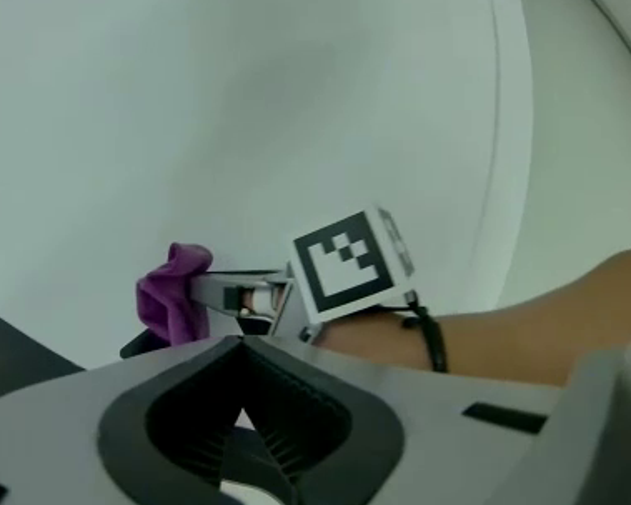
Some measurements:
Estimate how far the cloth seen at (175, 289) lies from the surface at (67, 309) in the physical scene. About 29.9cm.
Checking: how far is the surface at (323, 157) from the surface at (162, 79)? About 25.4cm.
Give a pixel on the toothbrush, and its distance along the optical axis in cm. There isn't a toothbrush in this view.
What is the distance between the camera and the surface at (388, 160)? About 33.9cm.
